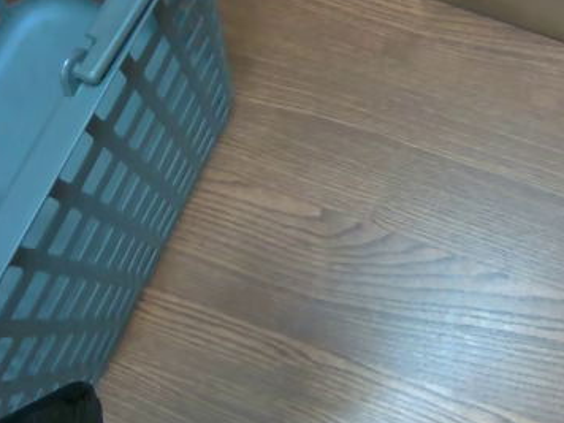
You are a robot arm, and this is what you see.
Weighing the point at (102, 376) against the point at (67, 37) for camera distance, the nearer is the point at (102, 376).
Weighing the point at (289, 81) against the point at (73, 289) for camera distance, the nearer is the point at (73, 289).
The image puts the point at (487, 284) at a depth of 45 centimeters.
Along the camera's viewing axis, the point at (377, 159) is 50 centimeters out.
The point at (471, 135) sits 49 centimeters from the camera.
